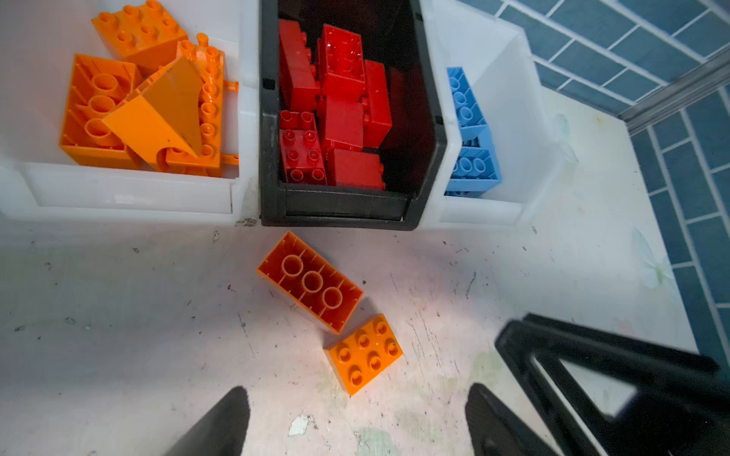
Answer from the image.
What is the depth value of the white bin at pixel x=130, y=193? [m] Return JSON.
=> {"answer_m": 0.140}
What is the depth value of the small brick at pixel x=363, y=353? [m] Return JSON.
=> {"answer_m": 0.179}
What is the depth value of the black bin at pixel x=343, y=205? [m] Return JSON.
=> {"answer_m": 0.183}
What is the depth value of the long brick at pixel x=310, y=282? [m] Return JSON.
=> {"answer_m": 0.170}
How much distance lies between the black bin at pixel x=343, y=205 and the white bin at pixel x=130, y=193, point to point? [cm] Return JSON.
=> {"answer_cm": 12.3}
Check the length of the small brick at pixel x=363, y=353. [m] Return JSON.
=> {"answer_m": 0.049}
